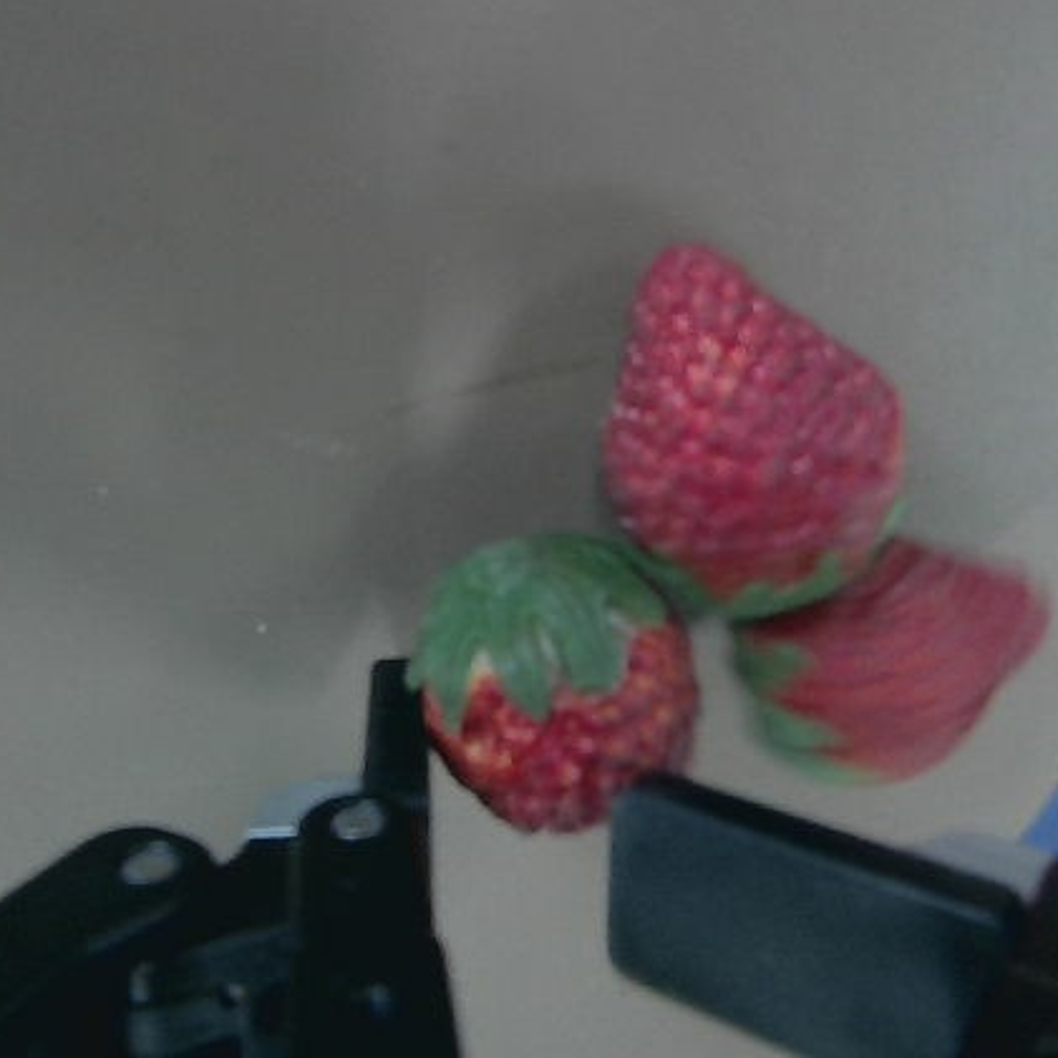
width of the strawberry near x=552, y=661:
3 cm
measured depth of the strawberry near x=552, y=661:
12 cm
